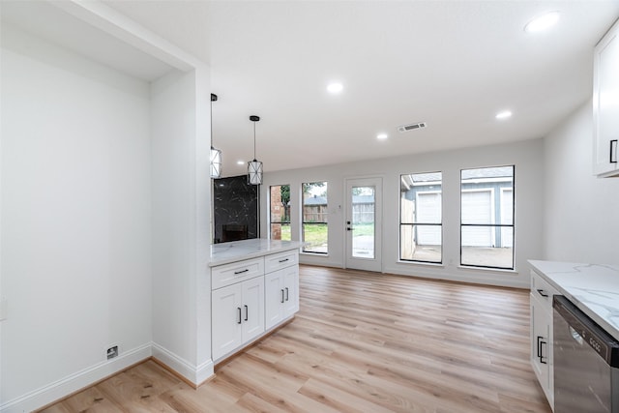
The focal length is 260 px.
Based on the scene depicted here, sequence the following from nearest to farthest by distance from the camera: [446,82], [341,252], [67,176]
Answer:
1. [67,176]
2. [446,82]
3. [341,252]

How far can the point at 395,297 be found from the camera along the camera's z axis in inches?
156

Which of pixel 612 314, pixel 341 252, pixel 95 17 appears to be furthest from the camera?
pixel 341 252

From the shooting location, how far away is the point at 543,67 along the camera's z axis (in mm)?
2062

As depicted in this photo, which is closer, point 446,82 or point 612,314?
point 612,314

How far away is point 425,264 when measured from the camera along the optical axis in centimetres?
515

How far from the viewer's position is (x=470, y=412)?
66.9 inches

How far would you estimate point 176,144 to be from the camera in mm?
2127

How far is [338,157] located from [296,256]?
2.92m

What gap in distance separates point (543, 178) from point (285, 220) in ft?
17.4

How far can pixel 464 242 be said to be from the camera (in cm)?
491

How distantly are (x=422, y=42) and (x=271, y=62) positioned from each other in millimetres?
1079

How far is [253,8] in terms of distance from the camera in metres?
1.47

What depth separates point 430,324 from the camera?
118 inches

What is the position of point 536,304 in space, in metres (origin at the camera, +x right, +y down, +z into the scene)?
(1.60, 0.69, 1.84)

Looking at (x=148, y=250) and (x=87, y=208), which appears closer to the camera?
(x=87, y=208)

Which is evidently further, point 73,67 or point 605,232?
point 605,232

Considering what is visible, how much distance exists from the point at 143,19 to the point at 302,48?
0.98m

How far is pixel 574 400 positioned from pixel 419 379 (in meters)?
0.99

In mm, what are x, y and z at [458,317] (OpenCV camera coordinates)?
(1822, 1356, 3197)

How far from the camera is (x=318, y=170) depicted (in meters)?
6.47

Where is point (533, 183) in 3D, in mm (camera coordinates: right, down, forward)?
(3672, -381, 4301)

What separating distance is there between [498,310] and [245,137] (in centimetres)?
428
